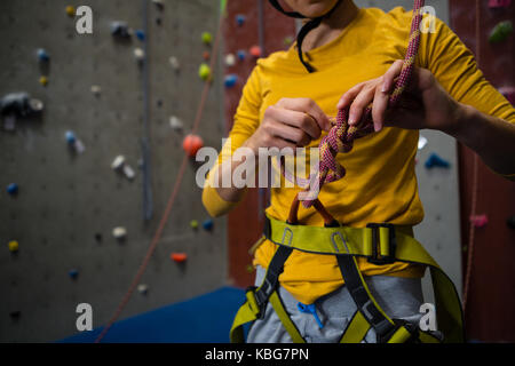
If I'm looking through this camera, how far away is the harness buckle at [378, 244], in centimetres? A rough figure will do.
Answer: Approximately 66 centimetres
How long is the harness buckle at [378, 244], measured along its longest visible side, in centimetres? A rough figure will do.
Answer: Approximately 7 centimetres
